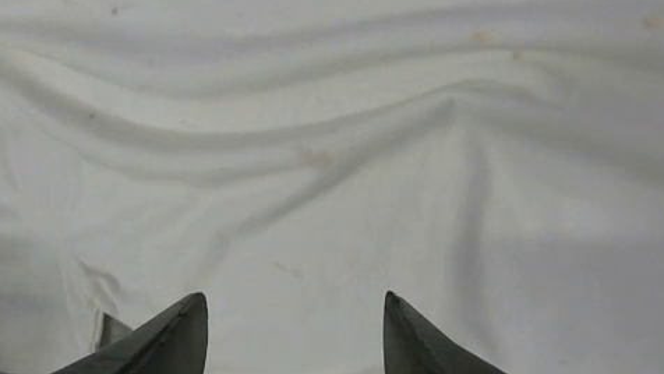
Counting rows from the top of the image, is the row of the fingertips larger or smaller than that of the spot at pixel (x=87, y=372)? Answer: smaller
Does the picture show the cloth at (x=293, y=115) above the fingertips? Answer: yes
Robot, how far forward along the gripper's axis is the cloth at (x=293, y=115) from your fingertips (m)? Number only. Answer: 0.122
